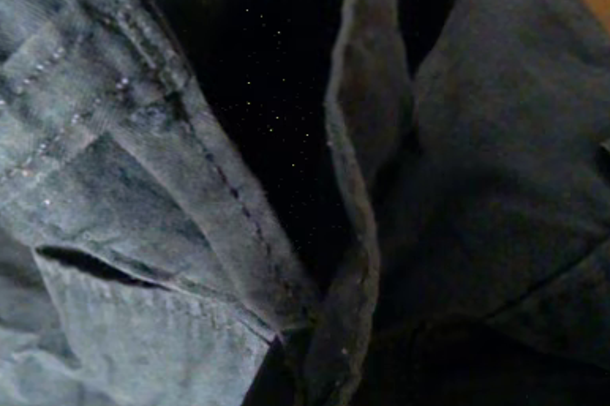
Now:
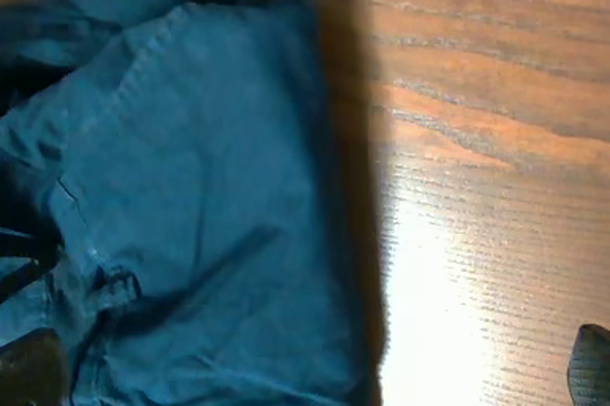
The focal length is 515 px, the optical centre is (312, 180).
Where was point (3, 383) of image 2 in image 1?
on the gripper
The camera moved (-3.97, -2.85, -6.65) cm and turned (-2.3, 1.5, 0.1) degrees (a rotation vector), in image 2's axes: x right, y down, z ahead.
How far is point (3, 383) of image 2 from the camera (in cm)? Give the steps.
Match in image 1: it moves with the camera, so can't triangulate
Depth ~ 7.8 cm
